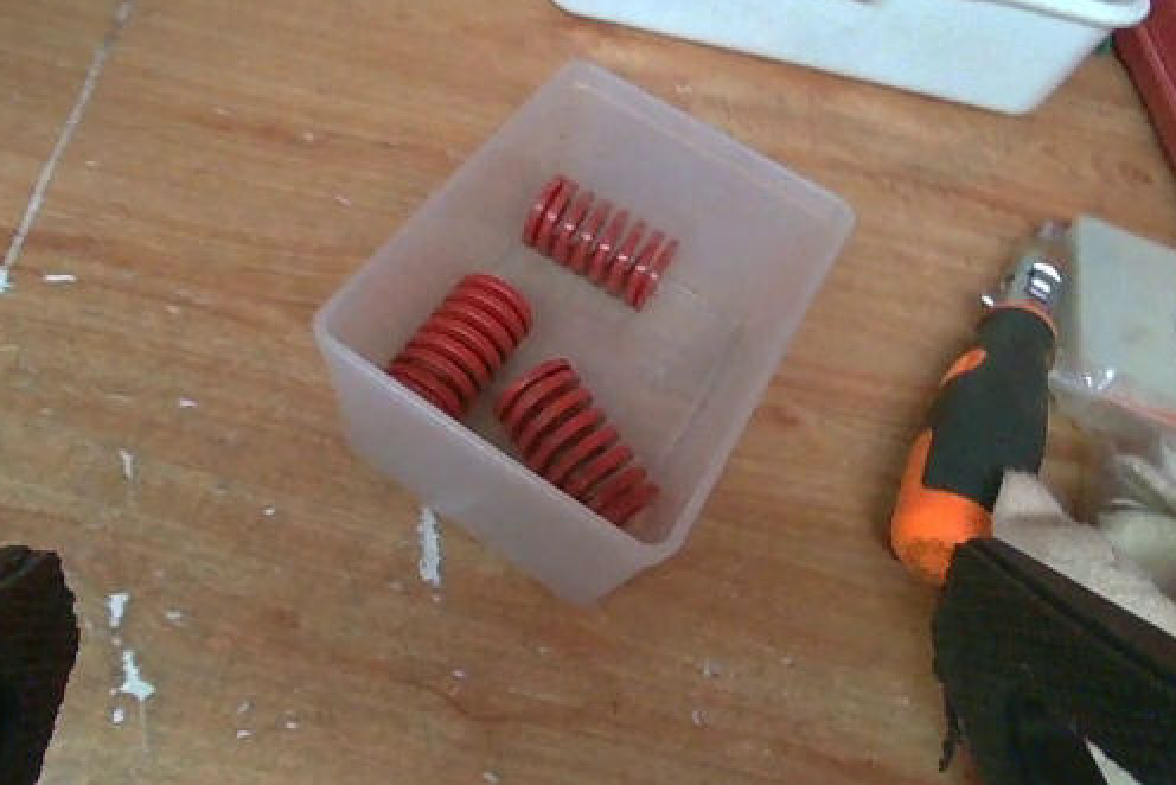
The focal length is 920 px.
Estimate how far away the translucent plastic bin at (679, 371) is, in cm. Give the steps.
Physical size ~ 15.1 cm
Edges: (450, 517), (675, 113)
Apparent size = sqrt((675 - 450)**2 + (517 - 113)**2) = 462 px
Depth = focal length * physical size / apparent size = 920 * 15.1 / 462 = 30.1 cm
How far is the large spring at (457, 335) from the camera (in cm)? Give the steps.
Physical size ~ 2.7 cm
Edges: (432, 315), (498, 369)
Apparent size = sqrt((498 - 432)**2 + (369 - 315)**2) = 85 px
Depth = focal length * physical size / apparent size = 920 * 2.7 / 85 = 29.2 cm
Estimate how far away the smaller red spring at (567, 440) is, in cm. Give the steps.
Physical size ~ 5.3 cm
Edges: (523, 378), (626, 523)
Apparent size = sqrt((626 - 523)**2 + (523 - 378)**2) = 178 px
Depth = focal length * physical size / apparent size = 920 * 5.3 / 178 = 27.4 cm
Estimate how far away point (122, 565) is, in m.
0.27
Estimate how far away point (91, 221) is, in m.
0.33
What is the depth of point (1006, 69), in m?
0.42
